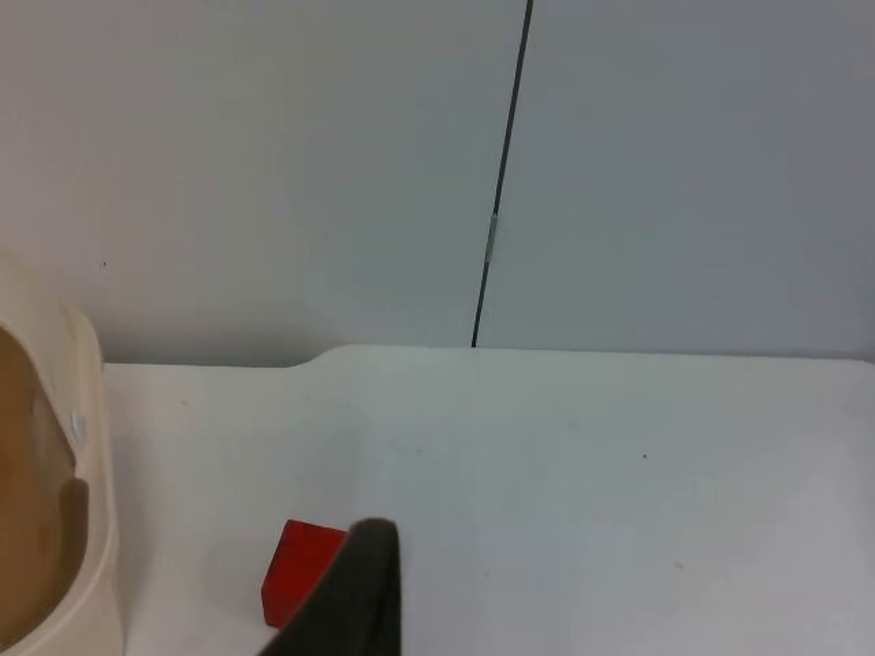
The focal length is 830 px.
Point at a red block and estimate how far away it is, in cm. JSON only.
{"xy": [308, 547], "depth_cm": 52.0}
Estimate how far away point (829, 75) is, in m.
0.56
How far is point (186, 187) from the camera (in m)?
0.59
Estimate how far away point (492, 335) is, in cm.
72.1
